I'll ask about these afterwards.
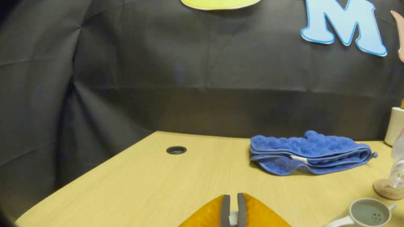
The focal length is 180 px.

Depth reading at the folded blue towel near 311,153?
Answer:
The camera sees the folded blue towel near 311,153 at a depth of 0.359 m.
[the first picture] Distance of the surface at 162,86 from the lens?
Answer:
The estimated depth of the surface at 162,86 from the camera is 0.590 m.
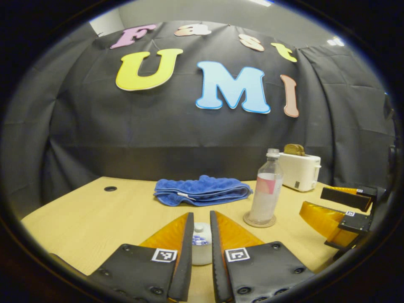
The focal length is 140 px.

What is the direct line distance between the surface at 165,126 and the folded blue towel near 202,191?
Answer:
Going straight from the surface at 165,126 to the folded blue towel near 202,191 covers 0.354 m.
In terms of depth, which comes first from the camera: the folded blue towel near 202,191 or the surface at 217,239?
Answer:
Comparing the folded blue towel near 202,191 with the surface at 217,239, the nearer to the camera is the surface at 217,239.
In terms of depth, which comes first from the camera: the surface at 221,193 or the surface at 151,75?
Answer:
From the camera's viewpoint, the closer of the surface at 221,193 and the surface at 151,75 is the surface at 221,193.
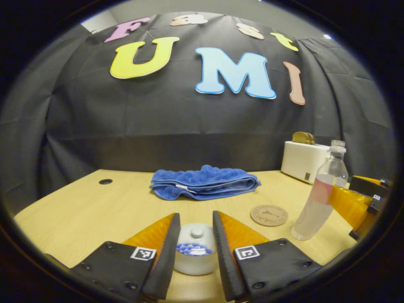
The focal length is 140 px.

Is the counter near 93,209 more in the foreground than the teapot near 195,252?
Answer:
no
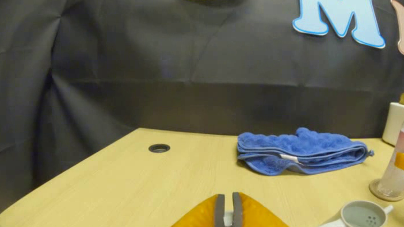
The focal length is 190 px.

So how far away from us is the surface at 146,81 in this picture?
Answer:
The distance from the camera to the surface at 146,81 is 0.579 m.
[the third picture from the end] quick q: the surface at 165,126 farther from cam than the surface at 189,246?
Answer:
yes
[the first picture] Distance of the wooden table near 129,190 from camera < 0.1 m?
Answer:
no
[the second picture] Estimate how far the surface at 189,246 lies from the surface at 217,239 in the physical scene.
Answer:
The surface at 217,239 and the surface at 189,246 sit about 0.022 m from each other.
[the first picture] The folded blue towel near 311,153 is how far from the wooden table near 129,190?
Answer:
The 3D distance between the wooden table near 129,190 and the folded blue towel near 311,153 comes to 0.424 m.
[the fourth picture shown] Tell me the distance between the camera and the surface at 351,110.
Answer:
The depth of the surface at 351,110 is 0.471 m.
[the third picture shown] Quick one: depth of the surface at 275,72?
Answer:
In camera coordinates, the surface at 275,72 has a depth of 0.499 m.
